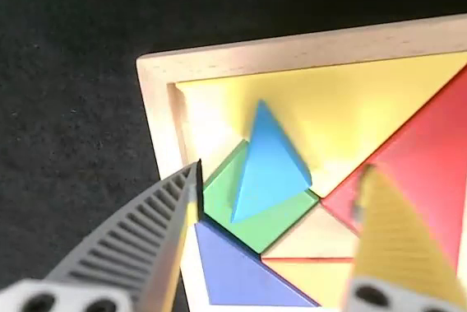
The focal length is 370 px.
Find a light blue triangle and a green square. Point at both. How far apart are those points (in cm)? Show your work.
Light blue triangle: pixel (275, 174), depth ≈ 13.6 cm
Green square: pixel (258, 231), depth ≈ 15.0 cm
Offset in the image plane ≈ 2.5 cm
Depth offset = 15.0 - 13.6 = 1.4 cm
Total distance = √(offset in the image plane² + depth offset²) = √(2.5² + 1.4²) = 2.9 cm
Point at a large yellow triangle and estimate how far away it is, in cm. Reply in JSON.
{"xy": [336, 112], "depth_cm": 12.8}
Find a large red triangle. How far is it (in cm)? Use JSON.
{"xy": [426, 154], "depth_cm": 12.8}
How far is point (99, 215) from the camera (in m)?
0.17
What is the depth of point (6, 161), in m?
0.16
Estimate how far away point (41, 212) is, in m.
0.17
